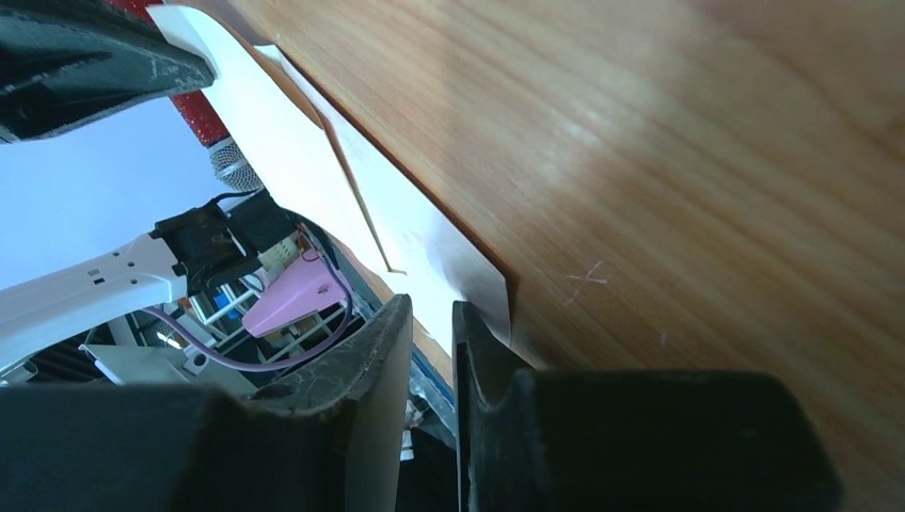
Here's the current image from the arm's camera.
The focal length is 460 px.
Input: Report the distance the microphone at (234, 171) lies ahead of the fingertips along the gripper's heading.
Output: Roughly 8.7 inches ahead of the tips.
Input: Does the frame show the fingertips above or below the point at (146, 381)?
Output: In the frame, the fingertips are above the point at (146, 381).
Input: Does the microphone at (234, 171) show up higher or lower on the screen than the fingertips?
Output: The microphone at (234, 171) is higher in the camera image.
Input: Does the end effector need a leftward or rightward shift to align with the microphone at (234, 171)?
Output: Left, I think.
